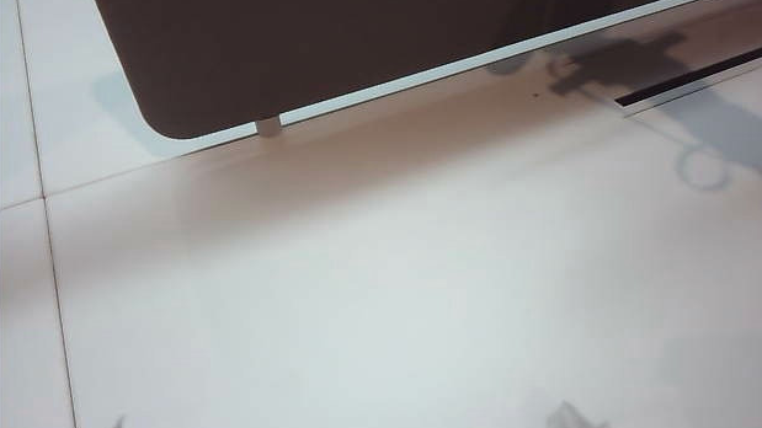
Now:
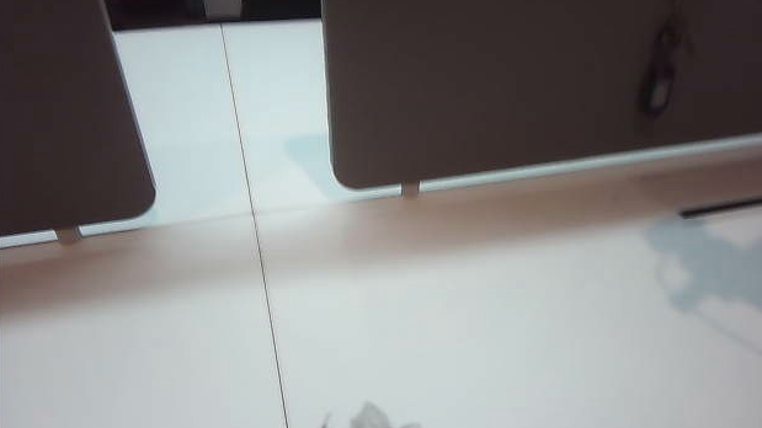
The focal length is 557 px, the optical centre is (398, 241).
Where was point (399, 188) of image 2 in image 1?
[253, 126]
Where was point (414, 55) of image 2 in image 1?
out of view
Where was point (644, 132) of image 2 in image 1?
out of view
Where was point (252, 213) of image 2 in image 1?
[43, 196]
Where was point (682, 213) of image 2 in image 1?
[621, 100]
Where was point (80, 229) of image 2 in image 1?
out of view
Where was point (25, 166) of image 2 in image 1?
out of view
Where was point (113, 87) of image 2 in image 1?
out of view
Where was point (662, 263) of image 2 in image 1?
[607, 167]
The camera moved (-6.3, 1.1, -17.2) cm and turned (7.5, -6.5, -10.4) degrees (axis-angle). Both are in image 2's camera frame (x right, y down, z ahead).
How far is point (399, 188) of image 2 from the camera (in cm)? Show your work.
Same point in image 1: (253, 126)
Lens distortion: small
With the camera's turn undone = (253, 126) rotated by (-7.5, 6.5, 10.4) degrees = (336, 184)
Parallax in x = 336 − 399 = -63 px
Pixels from centre = 336 − 398 = -62 px
Depth = (focal length × move right − pixels from centre × move ahead) ÷ parallax = (557 × (-6.3) − (-62) × (-17.2)) ÷ (-63) = (-3509.1 − 1066.4) ÷ (-63) = -4575.5 ÷ (-63) = 72.6 cm
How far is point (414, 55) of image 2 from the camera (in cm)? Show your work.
Same point in image 1: out of view, so can't triangulate
Estimated depth ≈ 59.9 cm
